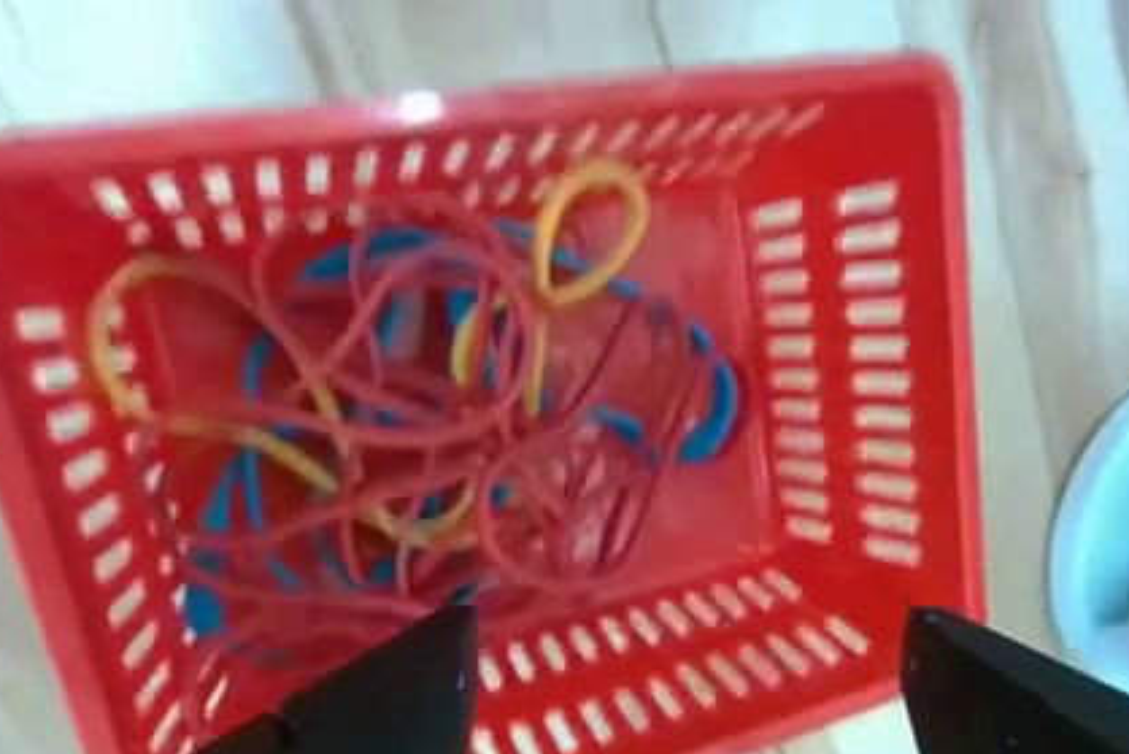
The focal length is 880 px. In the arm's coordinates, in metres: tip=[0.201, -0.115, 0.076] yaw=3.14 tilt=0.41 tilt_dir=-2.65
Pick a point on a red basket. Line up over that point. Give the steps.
Red basket: at (908, 406)
Where the gripper would land: (527, 519)
Error right in the picture ≈ 0.068 m
Error up in the picture ≈ 0.024 m
Picture right, in the arm's axes = (cos(yaw), sin(yaw)) = (cos(3.14), sin(3.14)) = (-1.000, 0.002)
Picture up, in the arm's axes = (-sin(yaw), cos(yaw)) = (-0.002, -1.000)
Move = error right × picture right + error up × picture up = 0.068 × (-1.000, 0.002) + 0.024 × (-0.002, -1.000) = (-0.068, -0.024) m
Target = tip + move = (0.201, -0.115) + (-0.068, -0.024) = (0.133, -0.139) m
Length of the move = √((-0.068)² + (-0.024)²) = 0.072 m
Lined up before the move (within 0.02 m)? 0.072 ≥ 0.02, so no
